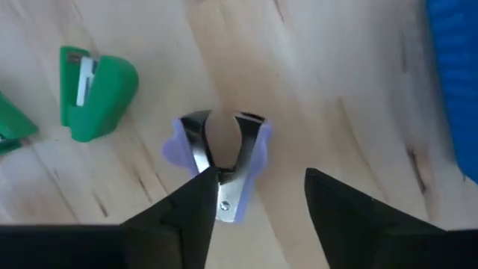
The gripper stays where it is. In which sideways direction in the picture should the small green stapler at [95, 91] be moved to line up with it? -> Right.
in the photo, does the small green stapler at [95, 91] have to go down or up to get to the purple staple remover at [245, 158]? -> Down.
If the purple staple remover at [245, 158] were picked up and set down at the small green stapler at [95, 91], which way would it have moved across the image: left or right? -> Left.
